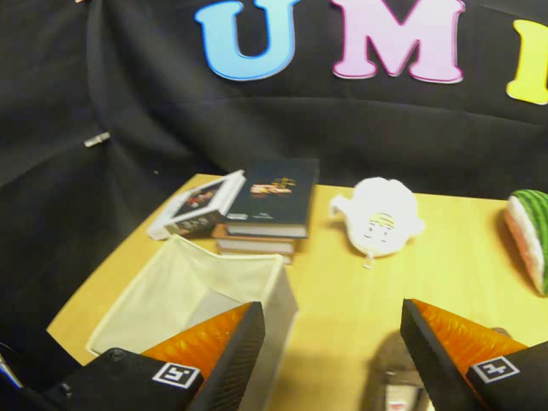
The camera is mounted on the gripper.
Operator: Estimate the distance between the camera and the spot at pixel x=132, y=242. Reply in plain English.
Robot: From the viewpoint of this photo, the spot at pixel x=132, y=242 is 710 mm away.
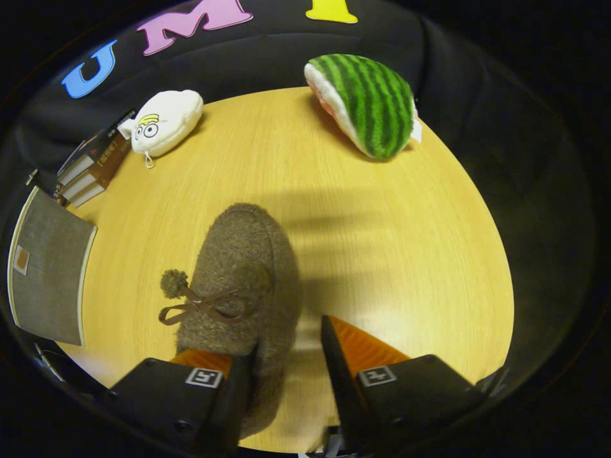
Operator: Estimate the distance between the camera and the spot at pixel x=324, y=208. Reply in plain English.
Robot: From the viewpoint of this photo, the spot at pixel x=324, y=208 is 220 mm away.
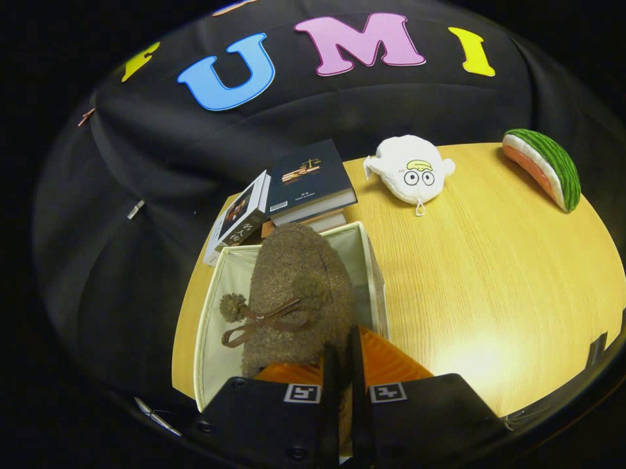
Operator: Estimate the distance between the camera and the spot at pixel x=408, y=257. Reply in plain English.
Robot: From the viewpoint of this photo, the spot at pixel x=408, y=257 is 343 mm away.
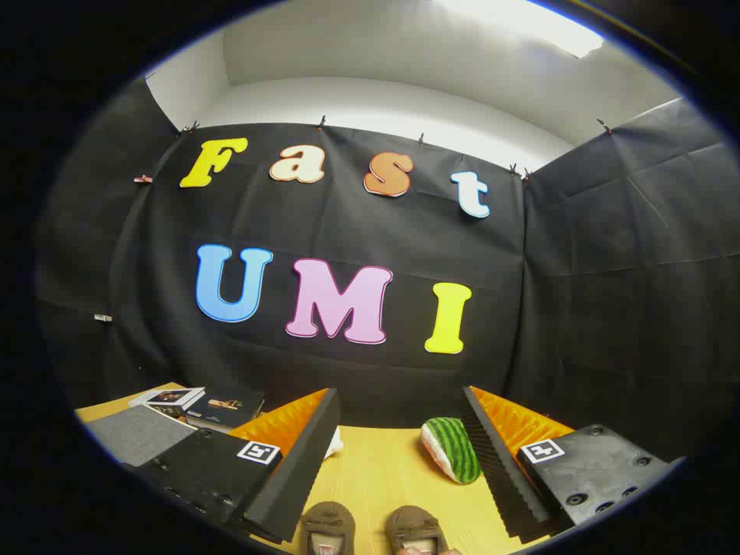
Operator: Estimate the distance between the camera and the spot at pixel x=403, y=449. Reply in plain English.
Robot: From the viewpoint of this photo, the spot at pixel x=403, y=449 is 539 mm away.
